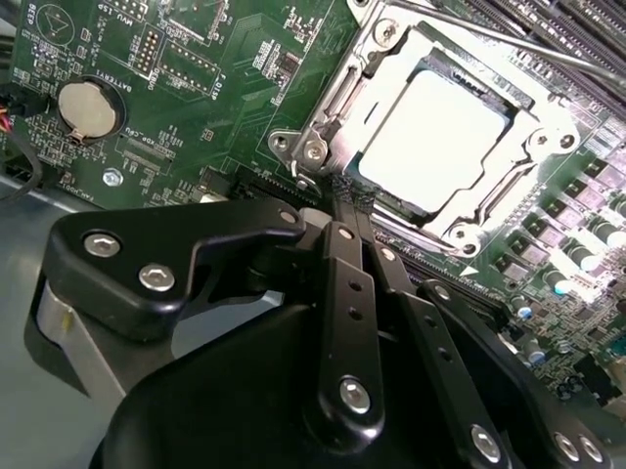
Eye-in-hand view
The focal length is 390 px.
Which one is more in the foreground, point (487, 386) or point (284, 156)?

point (487, 386)

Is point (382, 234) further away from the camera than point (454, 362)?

yes

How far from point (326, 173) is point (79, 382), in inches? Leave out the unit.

4.1

